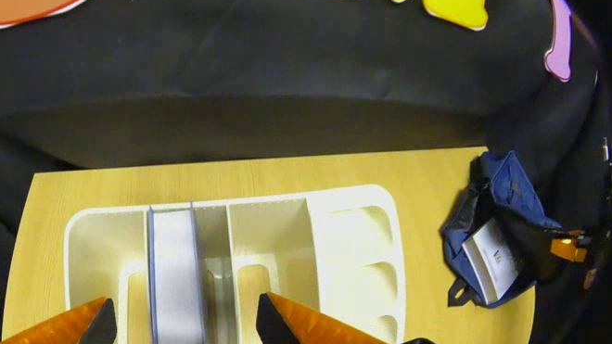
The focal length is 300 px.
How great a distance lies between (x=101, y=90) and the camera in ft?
0.911

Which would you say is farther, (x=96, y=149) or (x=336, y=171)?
(x=336, y=171)

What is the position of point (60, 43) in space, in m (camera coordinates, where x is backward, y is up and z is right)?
(-0.206, 0.170, -0.245)

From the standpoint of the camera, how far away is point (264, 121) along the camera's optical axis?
16.14 inches

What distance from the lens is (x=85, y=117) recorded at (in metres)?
0.301

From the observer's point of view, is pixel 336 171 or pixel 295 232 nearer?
pixel 295 232

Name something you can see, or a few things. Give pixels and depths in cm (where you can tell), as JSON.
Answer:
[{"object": "white bookshelf", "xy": [350, 248], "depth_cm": 26.6}, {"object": "white book", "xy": [492, 261]}]

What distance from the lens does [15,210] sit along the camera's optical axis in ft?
1.450

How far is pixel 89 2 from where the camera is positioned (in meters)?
0.188

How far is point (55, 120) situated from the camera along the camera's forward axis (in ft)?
0.931

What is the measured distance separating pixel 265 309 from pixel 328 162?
1.316ft

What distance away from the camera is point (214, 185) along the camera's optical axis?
1.438ft

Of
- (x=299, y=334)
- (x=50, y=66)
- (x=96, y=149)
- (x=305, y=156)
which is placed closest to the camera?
(x=299, y=334)

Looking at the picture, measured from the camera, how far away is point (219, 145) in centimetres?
42.9

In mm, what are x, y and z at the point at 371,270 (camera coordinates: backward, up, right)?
(-263, -101, 69)

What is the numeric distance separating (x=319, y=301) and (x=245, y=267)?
169 millimetres

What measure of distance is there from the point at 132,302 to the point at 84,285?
0.109 m

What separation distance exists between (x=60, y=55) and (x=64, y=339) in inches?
12.91
